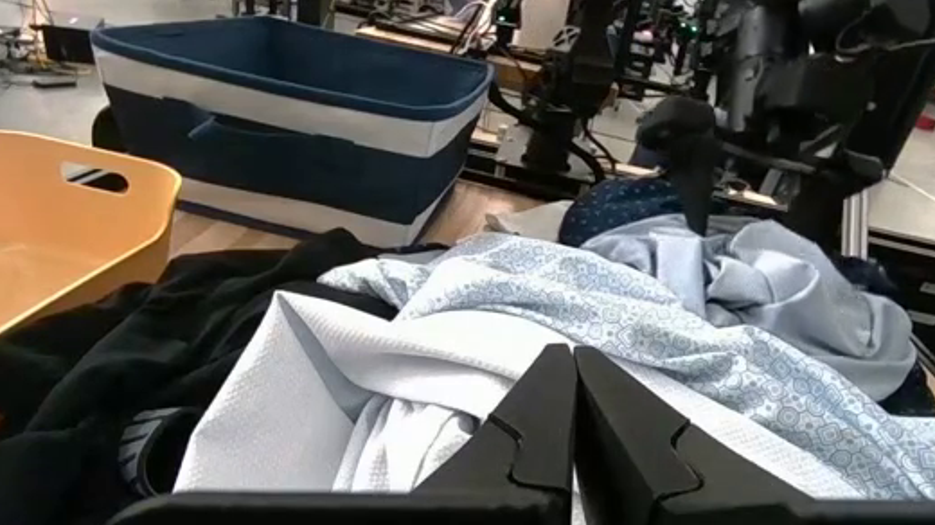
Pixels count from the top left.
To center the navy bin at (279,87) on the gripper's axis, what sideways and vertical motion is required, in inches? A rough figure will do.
Left: 7in / up: 2in.
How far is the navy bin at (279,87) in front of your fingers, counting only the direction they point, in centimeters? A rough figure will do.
Around 35cm.
